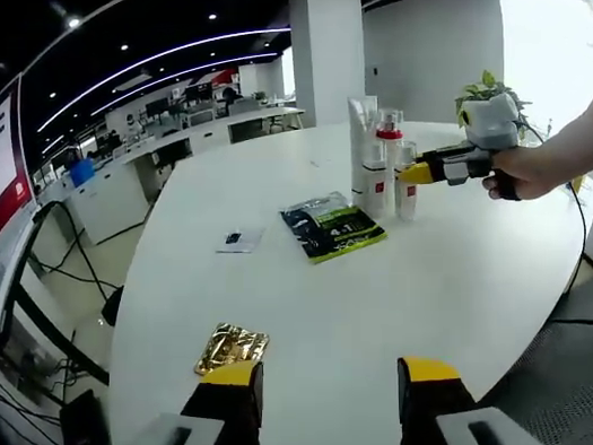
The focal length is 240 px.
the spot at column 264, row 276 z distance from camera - 28.5 cm.
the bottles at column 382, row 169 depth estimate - 32.5 cm.
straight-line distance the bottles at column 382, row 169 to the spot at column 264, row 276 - 21.9 cm.
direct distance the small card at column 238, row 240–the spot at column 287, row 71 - 600.7 cm.
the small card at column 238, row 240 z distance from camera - 36.1 cm.
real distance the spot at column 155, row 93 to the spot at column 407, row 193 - 646.3 cm.
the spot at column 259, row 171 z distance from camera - 62.7 cm.
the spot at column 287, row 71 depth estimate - 504.1 cm.
